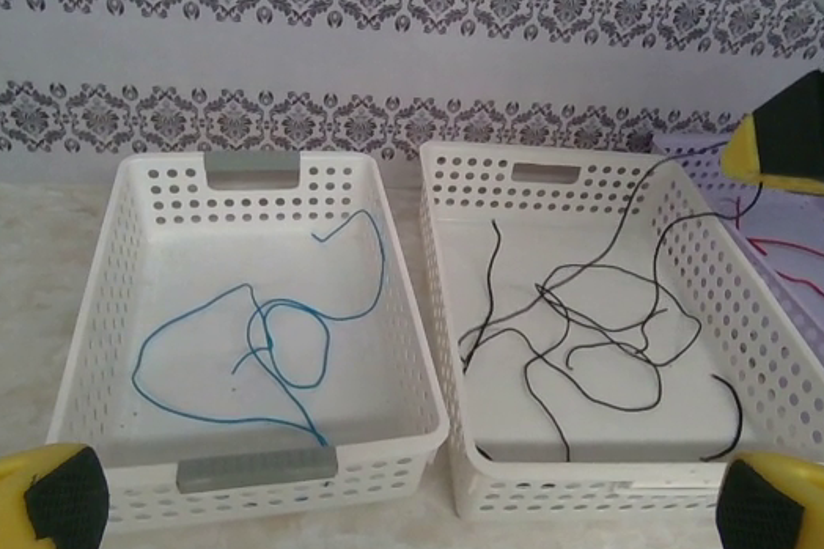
For the white basket @ column 184, row 239, the width is 20.7 cm.
The camera's distance to the white basket @ column 184, row 239 comes out to 54.8 cm.
